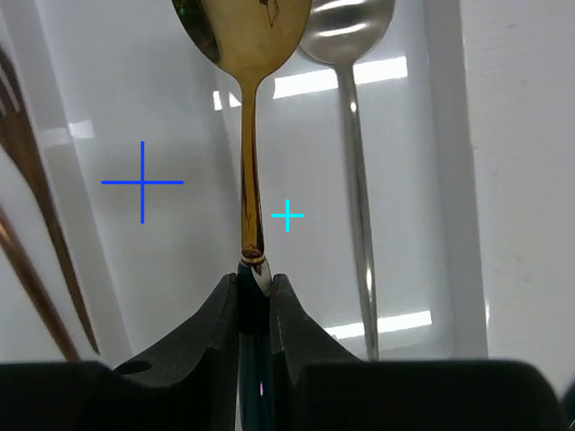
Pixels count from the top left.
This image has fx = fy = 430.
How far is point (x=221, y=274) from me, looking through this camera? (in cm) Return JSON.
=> {"value_cm": 22.2}
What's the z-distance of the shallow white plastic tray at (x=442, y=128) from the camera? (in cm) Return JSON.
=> {"value_cm": 21.3}
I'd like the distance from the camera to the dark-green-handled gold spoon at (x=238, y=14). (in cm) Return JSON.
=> {"value_cm": 12.1}
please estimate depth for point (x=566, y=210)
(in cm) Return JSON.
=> {"value_cm": 23.3}
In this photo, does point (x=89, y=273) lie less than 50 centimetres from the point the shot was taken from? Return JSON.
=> {"value": true}
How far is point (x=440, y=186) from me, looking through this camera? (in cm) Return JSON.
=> {"value_cm": 22.1}
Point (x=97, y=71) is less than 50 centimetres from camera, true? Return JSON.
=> {"value": true}
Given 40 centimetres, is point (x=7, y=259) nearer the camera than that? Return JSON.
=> {"value": true}
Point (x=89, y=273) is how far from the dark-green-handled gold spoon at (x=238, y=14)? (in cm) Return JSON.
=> {"value_cm": 15.7}
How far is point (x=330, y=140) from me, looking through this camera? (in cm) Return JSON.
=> {"value_cm": 21.3}
